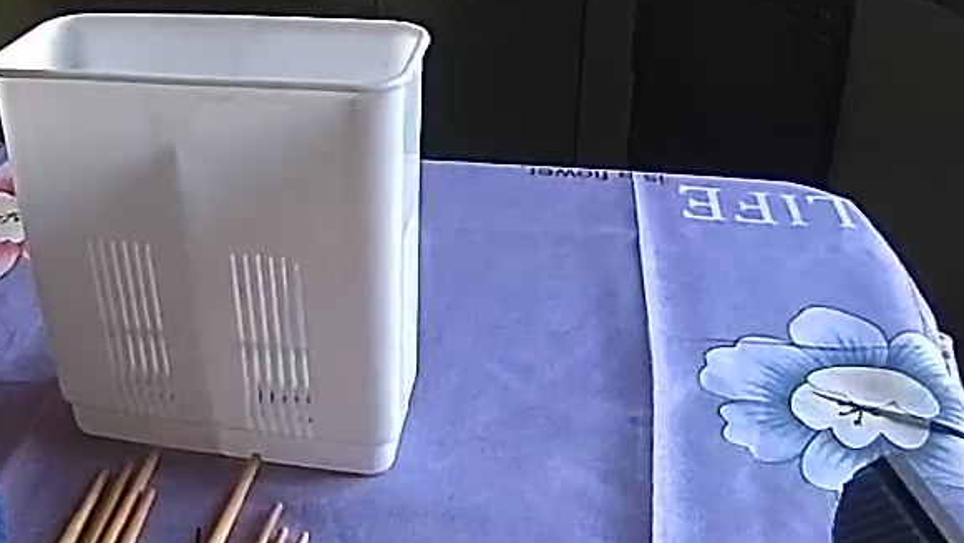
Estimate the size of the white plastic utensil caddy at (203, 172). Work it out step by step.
Real size ≈ 16.0 cm
Opposite edges: (192, 449), (210, 17)
Size in pixels = √((210 − 192)² + (449 − 17)²) = 432 px
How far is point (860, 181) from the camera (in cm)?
102.0
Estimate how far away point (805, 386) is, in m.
0.41
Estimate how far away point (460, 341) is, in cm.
45.1
